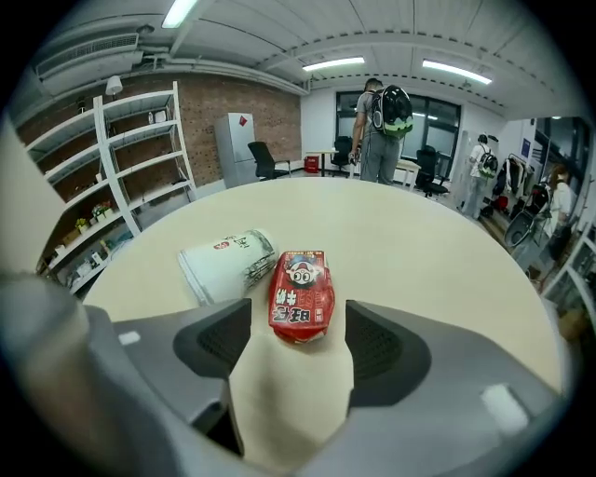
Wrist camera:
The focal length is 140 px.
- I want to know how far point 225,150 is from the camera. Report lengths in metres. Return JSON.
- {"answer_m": 2.20}
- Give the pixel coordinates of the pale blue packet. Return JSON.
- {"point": null}
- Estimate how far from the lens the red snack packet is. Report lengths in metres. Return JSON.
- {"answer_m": 0.12}
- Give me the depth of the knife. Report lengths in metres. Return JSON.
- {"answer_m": null}
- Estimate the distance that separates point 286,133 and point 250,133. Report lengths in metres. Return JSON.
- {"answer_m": 2.05}
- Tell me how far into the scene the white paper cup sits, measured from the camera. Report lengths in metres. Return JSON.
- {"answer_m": 0.12}
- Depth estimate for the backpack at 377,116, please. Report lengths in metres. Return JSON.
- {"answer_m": 0.97}
